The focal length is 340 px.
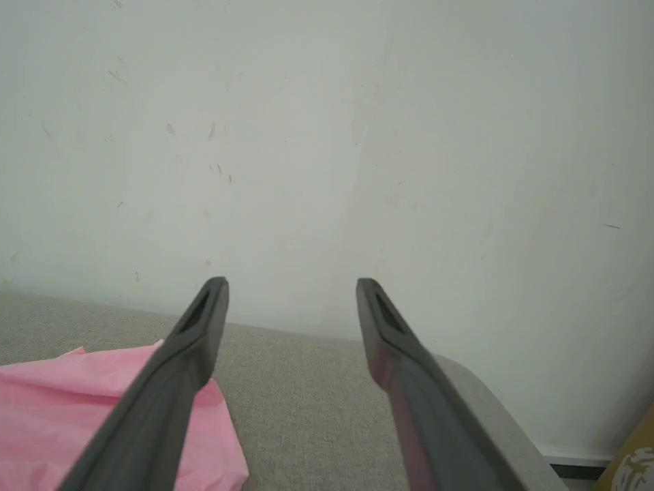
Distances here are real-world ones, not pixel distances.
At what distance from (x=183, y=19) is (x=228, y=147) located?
7.05 inches

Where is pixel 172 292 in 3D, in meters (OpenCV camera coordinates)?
(-0.280, 0.086, 0.576)

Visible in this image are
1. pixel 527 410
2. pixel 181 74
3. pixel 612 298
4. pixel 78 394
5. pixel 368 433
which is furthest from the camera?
pixel 527 410

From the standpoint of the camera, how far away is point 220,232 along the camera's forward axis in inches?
21.32

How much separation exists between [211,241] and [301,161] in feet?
0.658

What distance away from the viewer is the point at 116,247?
53.8 cm

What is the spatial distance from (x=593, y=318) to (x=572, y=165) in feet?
0.975

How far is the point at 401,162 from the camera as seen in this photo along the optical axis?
523mm

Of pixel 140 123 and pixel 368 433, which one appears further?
pixel 140 123

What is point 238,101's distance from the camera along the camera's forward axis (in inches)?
18.61

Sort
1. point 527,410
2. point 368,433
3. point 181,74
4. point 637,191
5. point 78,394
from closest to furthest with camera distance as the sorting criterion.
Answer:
point 78,394
point 368,433
point 181,74
point 637,191
point 527,410

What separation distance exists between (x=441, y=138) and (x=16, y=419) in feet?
1.911

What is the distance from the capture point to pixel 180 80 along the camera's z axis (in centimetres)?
45.6

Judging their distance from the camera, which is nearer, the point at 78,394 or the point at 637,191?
the point at 78,394

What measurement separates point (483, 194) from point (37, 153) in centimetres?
70.8

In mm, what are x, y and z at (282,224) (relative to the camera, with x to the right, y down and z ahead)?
(-75, -35, 544)

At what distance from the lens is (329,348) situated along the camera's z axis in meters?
0.464

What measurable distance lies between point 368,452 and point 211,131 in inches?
17.82

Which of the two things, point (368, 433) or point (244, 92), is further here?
point (244, 92)

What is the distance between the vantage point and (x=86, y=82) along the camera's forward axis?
17.46 inches

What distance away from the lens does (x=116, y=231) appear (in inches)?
20.77

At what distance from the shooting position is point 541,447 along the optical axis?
754 mm

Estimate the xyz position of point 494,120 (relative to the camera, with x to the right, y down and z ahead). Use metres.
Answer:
(0.245, -0.185, 0.511)
